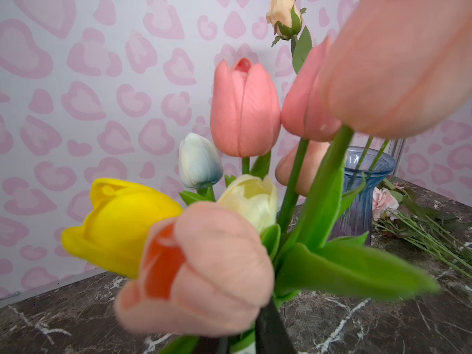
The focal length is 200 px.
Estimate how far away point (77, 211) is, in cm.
41.1
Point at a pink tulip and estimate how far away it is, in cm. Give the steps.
Location: (244, 123)
Edges: (211, 107), (279, 107)
Apparent size = 279 - 211 = 68 px
True size ≈ 3.1 cm
Distance from the camera = focal length · true size / apparent size = 200 · 3.1 / 68 = 9.1 cm
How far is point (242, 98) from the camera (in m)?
0.085
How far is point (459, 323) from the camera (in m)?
0.312
